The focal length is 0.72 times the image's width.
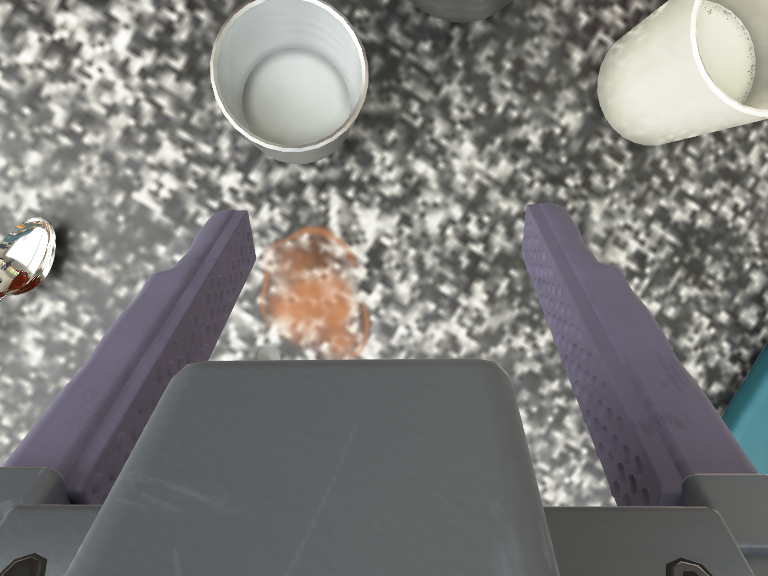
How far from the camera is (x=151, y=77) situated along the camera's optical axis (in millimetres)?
307

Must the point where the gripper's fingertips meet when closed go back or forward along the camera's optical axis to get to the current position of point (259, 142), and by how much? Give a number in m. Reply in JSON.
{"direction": "forward", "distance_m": 0.089}

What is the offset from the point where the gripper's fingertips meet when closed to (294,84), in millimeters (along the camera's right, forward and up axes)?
(-51, 143, 96)

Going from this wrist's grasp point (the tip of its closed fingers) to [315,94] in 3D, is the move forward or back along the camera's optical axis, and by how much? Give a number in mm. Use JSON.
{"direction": "forward", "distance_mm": 145}

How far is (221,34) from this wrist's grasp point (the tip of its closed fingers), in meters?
0.148

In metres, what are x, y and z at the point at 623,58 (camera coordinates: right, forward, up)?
(0.130, 0.303, 0.124)

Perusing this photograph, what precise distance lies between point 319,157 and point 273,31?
0.066 meters

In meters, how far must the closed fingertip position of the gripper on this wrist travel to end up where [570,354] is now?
0.070

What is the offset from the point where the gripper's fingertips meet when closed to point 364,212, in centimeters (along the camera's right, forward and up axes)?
(-1.2, 15.6, 2.7)

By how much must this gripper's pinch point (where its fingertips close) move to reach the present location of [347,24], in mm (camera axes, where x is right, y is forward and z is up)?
(-18, 89, 104)

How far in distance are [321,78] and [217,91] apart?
7.7 centimetres

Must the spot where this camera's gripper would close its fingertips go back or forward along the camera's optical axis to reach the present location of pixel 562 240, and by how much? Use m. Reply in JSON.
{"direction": "back", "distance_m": 0.028}

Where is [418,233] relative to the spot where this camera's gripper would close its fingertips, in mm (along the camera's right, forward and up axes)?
(19, 161, 15)

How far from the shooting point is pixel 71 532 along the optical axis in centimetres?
6.2

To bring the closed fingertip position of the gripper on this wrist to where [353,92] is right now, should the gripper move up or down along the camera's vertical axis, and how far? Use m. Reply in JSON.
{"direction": "up", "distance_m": 0.087}

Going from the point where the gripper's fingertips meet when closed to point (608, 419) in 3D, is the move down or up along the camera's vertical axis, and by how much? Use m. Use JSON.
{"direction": "down", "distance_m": 0.039}

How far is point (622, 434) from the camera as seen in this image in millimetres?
90

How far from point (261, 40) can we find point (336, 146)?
0.065 meters

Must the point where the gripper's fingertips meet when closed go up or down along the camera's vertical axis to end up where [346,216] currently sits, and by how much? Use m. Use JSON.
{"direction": "up", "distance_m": 0.025}

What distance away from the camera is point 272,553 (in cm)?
3.5
